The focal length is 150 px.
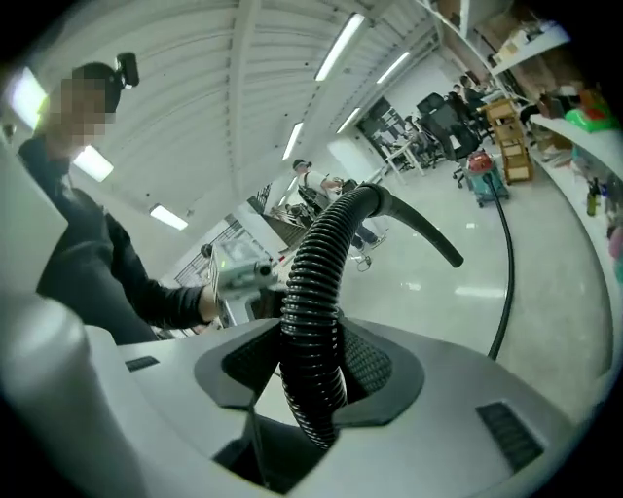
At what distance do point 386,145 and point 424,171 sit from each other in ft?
3.53

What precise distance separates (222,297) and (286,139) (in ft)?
14.57

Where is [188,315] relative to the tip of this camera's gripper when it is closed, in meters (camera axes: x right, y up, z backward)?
(-0.312, -0.134, -0.199)

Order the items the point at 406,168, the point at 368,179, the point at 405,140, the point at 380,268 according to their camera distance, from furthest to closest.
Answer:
the point at 406,168, the point at 405,140, the point at 368,179, the point at 380,268

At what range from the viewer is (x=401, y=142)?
101.62 inches

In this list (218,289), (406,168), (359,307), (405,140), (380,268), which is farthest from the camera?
(406,168)

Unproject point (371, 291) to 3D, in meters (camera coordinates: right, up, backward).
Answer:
(0.638, -0.467, -1.399)

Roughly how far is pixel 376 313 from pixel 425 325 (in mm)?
440

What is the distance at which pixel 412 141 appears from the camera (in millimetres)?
2432

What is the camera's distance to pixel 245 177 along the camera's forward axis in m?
3.62

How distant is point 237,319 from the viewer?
6.13 inches

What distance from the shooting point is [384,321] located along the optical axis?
3.298 ft

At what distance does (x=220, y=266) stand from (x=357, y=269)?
1917 mm

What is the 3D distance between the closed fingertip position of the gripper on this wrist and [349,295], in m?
1.66

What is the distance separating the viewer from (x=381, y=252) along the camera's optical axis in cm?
181.6

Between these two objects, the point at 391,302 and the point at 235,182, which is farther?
the point at 235,182

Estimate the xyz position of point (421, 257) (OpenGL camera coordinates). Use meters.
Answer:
(1.078, -0.113, -1.214)

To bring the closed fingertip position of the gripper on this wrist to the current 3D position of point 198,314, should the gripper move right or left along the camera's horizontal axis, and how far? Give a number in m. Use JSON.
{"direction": "left", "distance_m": 0.275}

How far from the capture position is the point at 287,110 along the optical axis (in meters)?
2.45

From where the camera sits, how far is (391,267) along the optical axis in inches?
56.31

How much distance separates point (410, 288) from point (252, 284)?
4.240ft

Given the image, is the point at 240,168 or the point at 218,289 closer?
the point at 218,289

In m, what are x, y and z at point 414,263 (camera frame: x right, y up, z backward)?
(1.009, -0.169, -1.230)

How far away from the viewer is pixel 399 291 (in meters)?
1.13

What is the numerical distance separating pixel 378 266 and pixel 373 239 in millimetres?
508

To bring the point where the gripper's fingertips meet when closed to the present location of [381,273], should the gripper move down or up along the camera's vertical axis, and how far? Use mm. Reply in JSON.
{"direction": "down", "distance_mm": 256}

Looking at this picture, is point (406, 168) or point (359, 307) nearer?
point (359, 307)
